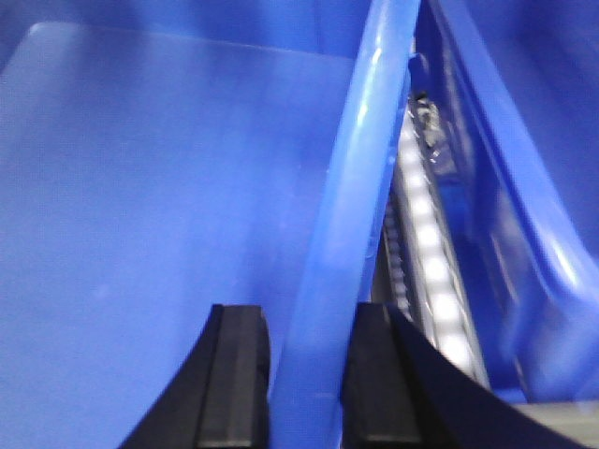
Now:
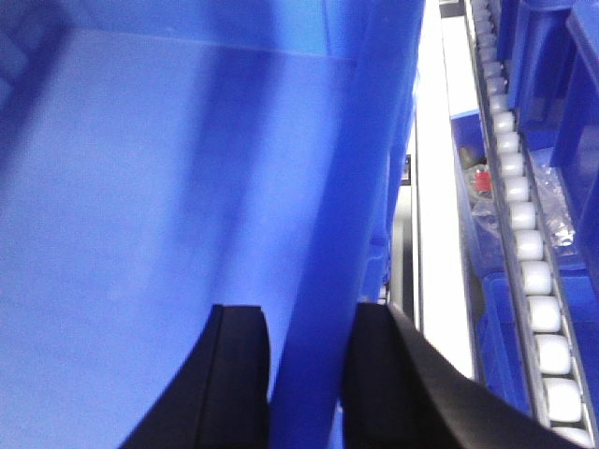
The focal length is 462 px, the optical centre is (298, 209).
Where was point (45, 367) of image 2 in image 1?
[29, 365]
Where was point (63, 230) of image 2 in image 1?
[46, 226]
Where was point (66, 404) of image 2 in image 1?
[51, 402]
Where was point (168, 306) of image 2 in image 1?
[154, 303]
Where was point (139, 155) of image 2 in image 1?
[125, 150]
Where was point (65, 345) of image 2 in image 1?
[49, 343]
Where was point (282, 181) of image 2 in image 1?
[270, 177]
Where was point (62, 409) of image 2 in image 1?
[46, 407]
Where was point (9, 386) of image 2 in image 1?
out of view
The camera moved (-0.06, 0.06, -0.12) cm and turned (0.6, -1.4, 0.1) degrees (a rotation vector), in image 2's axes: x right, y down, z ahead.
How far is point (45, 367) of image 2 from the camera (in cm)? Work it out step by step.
Same point in image 1: (29, 365)
Lens distortion: small
Without the rotation = (29, 365) rotated by (-0.6, 1.4, -0.1) degrees = (43, 369)
Shift in x = 43 − 45 = -2 px, too small to triangulate
Estimated depth ≈ 27.7 cm
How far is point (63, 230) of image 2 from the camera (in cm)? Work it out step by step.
Same point in image 1: (46, 226)
Lens distortion: small
Without the rotation = (46, 226) rotated by (-0.6, 1.4, -0.1) degrees = (60, 231)
Shift in x = 60 − 63 = -3 px, too small to triangulate
Estimated depth ≈ 30.8 cm
